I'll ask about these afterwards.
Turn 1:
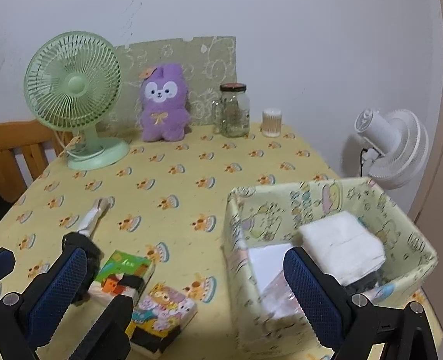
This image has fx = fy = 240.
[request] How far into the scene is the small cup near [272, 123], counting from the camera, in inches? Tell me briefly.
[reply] 25.0 inches or so.
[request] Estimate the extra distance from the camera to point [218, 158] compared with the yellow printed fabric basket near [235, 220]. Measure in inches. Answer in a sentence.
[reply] I'd say 13.0 inches.
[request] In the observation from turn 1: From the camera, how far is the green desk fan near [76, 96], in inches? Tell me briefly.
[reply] Roughly 15.0 inches.
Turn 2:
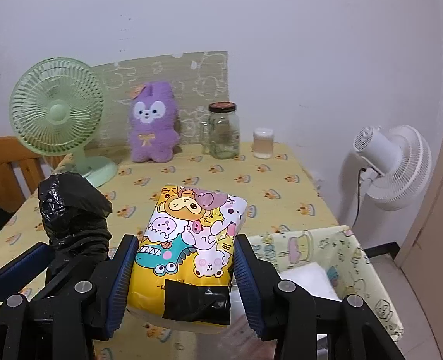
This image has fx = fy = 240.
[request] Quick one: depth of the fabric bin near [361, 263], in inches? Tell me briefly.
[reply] Roughly 8.3 inches from the viewpoint.
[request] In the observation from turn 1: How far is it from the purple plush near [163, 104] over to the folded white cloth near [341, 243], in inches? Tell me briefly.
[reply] Best guess: 20.9 inches.
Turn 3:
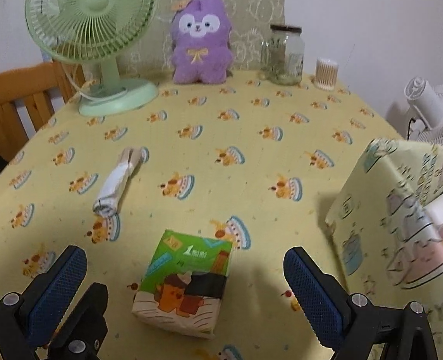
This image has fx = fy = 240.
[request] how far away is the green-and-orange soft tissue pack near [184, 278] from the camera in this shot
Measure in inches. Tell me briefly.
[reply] About 5.7 inches from the camera.
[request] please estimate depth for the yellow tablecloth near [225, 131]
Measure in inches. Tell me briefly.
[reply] About 13.3 inches from the camera.
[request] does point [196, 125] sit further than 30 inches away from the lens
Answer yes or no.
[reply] no
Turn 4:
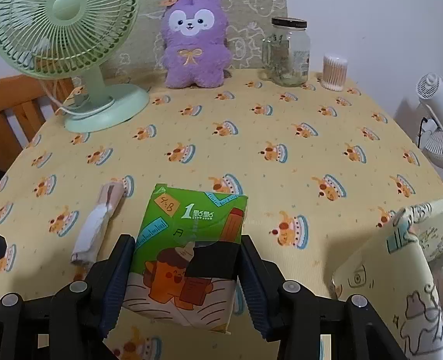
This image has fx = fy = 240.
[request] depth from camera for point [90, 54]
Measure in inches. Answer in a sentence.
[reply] I'd estimate 10.2 inches.
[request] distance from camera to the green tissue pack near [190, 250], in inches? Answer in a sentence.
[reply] It's about 4.2 inches away.
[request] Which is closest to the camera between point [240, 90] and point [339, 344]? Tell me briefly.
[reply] point [339, 344]
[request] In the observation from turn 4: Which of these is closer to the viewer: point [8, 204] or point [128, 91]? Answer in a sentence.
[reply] It looks like point [8, 204] is nearer.
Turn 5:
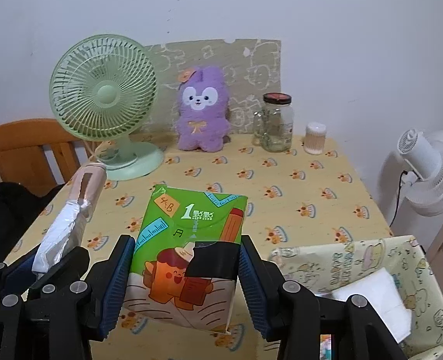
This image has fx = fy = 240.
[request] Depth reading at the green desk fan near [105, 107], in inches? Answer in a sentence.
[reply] The green desk fan near [105, 107] sits about 15.0 inches away.
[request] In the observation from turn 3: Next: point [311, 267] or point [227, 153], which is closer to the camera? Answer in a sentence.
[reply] Point [311, 267] is nearer.
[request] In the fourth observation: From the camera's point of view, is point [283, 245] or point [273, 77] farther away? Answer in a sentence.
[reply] I'd go with point [273, 77].
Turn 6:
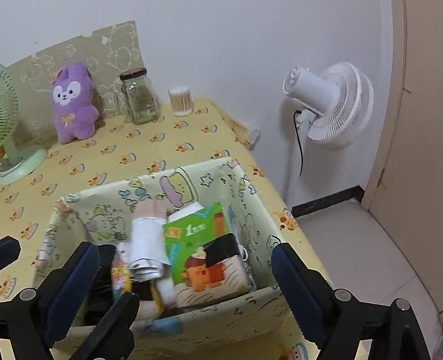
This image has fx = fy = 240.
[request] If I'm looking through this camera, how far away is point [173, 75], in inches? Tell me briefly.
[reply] Roughly 25.7 inches from the viewpoint.
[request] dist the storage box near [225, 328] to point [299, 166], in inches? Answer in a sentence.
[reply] They're about 28.8 inches apart.
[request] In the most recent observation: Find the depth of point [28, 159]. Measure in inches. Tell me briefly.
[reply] 18.5 inches from the camera.
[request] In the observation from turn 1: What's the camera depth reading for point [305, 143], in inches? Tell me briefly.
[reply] 24.2 inches from the camera.
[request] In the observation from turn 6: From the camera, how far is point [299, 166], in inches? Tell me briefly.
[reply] Somewhere near 31.7 inches.
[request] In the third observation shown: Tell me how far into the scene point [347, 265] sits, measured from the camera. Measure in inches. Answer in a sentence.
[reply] The depth is 6.2 inches.
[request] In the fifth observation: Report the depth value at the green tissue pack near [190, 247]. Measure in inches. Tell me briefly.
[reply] Roughly 4.2 inches from the viewpoint.
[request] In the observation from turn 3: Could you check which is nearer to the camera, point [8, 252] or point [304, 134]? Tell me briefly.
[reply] Point [8, 252], I think.
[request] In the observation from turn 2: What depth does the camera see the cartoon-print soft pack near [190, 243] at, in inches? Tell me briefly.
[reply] Approximately 4.3 inches.
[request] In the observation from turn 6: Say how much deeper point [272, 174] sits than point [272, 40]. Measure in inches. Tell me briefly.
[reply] About 12.8 inches.
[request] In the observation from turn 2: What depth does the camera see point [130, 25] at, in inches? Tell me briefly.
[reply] Somewhere near 20.9 inches.
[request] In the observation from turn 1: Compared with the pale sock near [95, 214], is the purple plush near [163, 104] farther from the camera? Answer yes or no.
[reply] yes
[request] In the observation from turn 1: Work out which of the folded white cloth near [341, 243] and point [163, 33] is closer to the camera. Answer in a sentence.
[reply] The folded white cloth near [341, 243] is nearer the lens.
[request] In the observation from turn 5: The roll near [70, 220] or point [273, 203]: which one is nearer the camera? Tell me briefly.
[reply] Should be the roll near [70, 220].
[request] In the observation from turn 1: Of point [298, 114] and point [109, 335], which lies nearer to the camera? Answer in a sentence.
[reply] Pretty sure it's point [109, 335].
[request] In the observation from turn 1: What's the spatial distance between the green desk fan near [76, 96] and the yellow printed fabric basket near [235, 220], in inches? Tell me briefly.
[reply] ~15.4 inches
